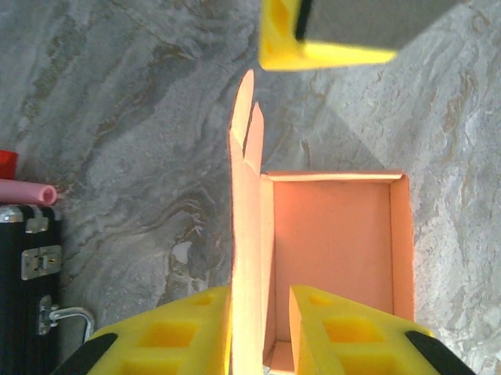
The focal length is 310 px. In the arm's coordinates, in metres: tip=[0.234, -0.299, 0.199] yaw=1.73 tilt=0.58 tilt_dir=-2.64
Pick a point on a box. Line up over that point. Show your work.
Box: pixel (329, 232)
Spot straight below the gripper: (304, 247)
Error right in the picture: about 0.021 m
Error up in the picture: about 0.014 m
Picture right, in the arm's axes = (cos(yaw), sin(yaw)) = (cos(1.73), sin(1.73)) = (-0.159, 0.987)
Picture up, in the arm's axes = (-sin(yaw), cos(yaw)) = (-0.987, -0.159)
Move = error right * picture right + error up * picture up = 0.021 * (-0.159, 0.987) + 0.014 * (-0.987, -0.159) = (-0.017, 0.019) m
New position = tip + move = (0.234, -0.299) + (-0.017, 0.019) = (0.217, -0.280) m
Length of the move = sqrt((-0.017)^2 + 0.019^2) = 0.025 m
Lined up already (within 0.02 m)? 0.025 >= 0.02, so no
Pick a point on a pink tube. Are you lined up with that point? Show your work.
Pink tube: pixel (14, 191)
Spot straight below the gripper: (304, 247)
Error right in the picture: about -0.286 m
Error up in the picture: about 0.054 m
Picture right, in the arm's axes = (cos(yaw), sin(yaw)) = (cos(1.73), sin(1.73)) = (-0.159, 0.987)
Picture up, in the arm's axes = (-sin(yaw), cos(yaw)) = (-0.987, -0.159)
Move = error right * picture right + error up * picture up = -0.286 * (-0.159, 0.987) + 0.054 * (-0.987, -0.159) = (-0.008, -0.291) m
New position = tip + move = (0.234, -0.299) + (-0.008, -0.291) = (0.226, -0.590) m
Length of the move = sqrt((-0.008)^2 + (-0.291)^2) = 0.291 m
Lined up (within 0.02 m)? 0.291 >= 0.02, so no
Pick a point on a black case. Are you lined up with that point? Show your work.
Black case: pixel (30, 228)
Spot straight below the gripper: (304, 247)
Error right in the picture: about -0.240 m
Error up in the picture: about 0.018 m
Picture right, in the arm's axes = (cos(yaw), sin(yaw)) = (cos(1.73), sin(1.73)) = (-0.159, 0.987)
Picture up, in the arm's axes = (-sin(yaw), cos(yaw)) = (-0.987, -0.159)
Move = error right * picture right + error up * picture up = -0.240 * (-0.159, 0.987) + 0.018 * (-0.987, -0.159) = (0.020, -0.240) m
New position = tip + move = (0.234, -0.299) + (0.020, -0.240) = (0.254, -0.539) m
Length of the move = sqrt(0.020^2 + (-0.240)^2) = 0.241 m
Lined up (within 0.02 m)? 0.241 >= 0.02, so no
